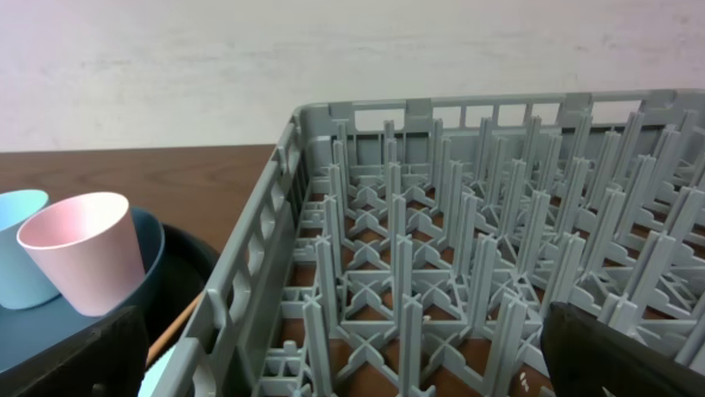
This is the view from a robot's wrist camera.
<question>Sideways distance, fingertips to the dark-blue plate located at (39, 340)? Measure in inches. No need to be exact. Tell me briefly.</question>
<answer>That's 10 inches left.</answer>
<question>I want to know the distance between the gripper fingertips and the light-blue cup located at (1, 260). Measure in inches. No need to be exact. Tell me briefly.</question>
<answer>My estimate: 13 inches.</answer>
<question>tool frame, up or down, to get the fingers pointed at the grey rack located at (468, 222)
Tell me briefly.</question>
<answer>The gripper should go down.</answer>
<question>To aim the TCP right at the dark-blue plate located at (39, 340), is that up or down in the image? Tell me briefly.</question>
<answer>Nudge it down.</answer>
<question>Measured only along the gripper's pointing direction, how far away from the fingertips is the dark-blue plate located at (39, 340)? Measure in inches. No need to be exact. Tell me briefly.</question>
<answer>Looks like 6 inches.</answer>
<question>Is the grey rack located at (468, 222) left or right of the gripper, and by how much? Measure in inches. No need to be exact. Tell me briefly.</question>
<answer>Maybe 4 inches right.</answer>
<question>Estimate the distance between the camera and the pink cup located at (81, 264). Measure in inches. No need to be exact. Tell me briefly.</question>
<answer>11 inches, roughly.</answer>
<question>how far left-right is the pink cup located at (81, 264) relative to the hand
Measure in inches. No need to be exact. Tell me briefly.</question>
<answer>My estimate is 8 inches left.</answer>
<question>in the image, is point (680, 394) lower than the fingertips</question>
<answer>Yes.</answer>
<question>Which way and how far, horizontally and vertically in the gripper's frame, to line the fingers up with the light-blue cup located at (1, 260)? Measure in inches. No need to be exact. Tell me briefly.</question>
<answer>The gripper should go 11 inches left and 4 inches down.</answer>
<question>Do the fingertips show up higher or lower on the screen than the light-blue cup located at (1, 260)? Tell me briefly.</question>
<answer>The fingertips are lower in the camera image.</answer>
